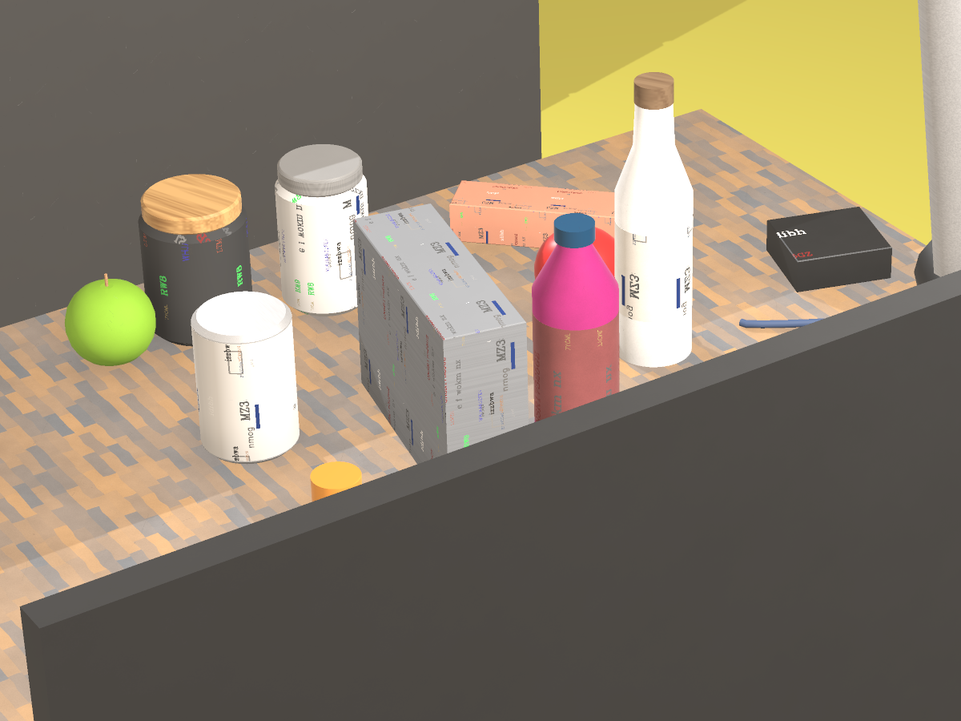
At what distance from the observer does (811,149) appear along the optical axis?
418.3 cm

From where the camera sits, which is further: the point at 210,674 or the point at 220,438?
the point at 220,438

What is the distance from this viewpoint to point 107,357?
241.1 cm

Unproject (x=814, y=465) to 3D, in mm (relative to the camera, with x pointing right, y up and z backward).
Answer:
(167, -53, -1561)

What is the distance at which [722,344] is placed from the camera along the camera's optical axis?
96.13 inches

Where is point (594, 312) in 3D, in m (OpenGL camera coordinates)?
(0.083, 0.035, -2.251)

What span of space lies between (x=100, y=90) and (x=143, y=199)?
0.389m

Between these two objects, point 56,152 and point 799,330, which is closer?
point 799,330

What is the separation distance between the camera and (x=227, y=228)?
95.32 inches

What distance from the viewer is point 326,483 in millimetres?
2204

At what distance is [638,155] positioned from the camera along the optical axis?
2.342 metres

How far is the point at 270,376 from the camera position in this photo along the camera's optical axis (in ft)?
7.460

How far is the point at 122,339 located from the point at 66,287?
47.6 cm

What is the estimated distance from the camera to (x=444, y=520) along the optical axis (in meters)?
1.439

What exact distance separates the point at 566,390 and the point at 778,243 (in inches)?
13.12

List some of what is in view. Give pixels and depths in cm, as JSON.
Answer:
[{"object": "box", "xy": [829, 249], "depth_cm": 251.1}]

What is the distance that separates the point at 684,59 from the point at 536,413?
218.8cm
